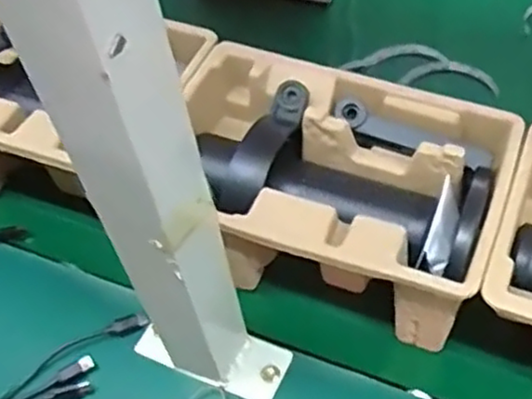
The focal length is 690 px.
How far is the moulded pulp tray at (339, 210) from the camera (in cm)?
47.3
